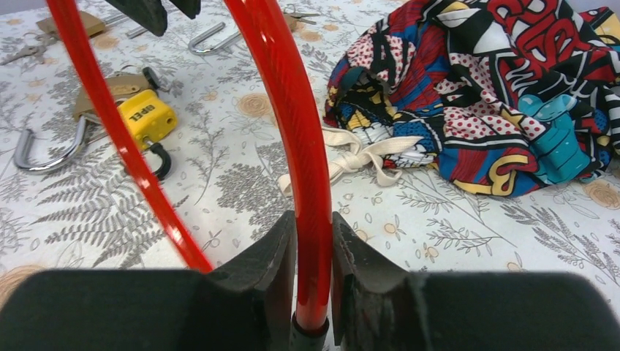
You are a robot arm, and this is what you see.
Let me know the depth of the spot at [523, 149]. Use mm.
about 235 mm
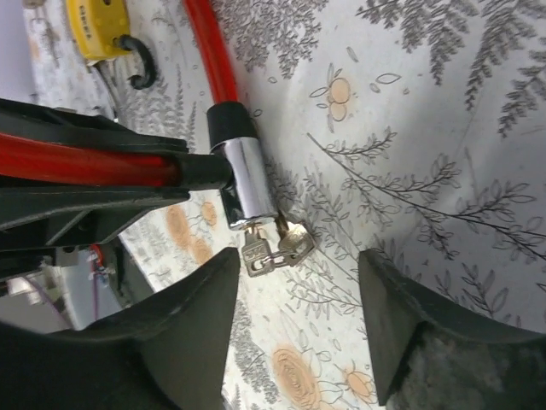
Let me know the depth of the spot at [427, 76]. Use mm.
about 113 mm
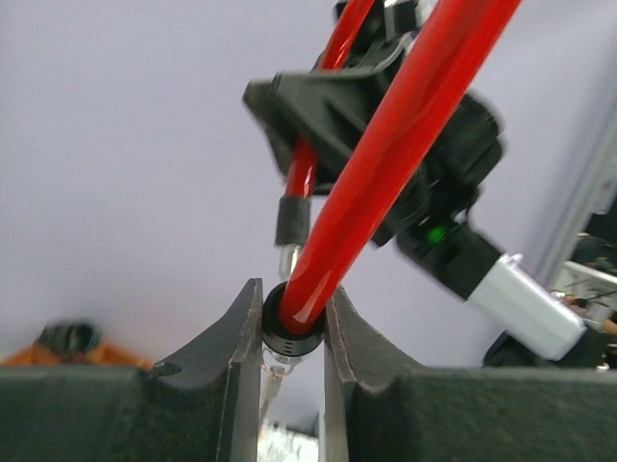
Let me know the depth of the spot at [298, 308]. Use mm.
about 118 mm
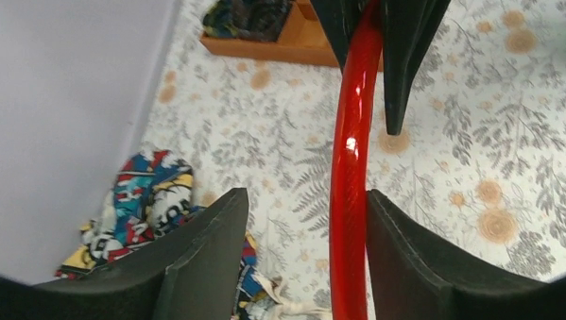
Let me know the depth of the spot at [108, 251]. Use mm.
about 630 mm
